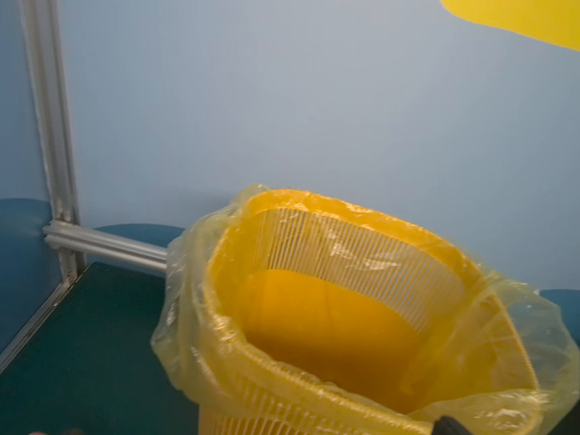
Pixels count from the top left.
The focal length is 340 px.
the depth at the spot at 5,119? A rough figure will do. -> 41 centimeters.
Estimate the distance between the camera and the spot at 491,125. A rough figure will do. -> 48 centimeters.
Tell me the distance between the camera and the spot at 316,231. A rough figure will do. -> 39 centimeters.
